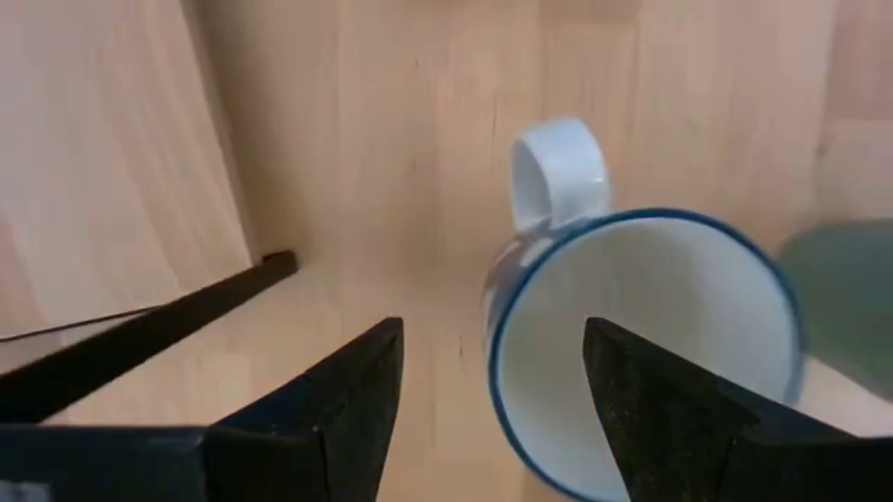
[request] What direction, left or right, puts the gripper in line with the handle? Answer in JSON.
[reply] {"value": "right"}
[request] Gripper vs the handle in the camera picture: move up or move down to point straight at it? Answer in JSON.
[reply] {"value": "up"}
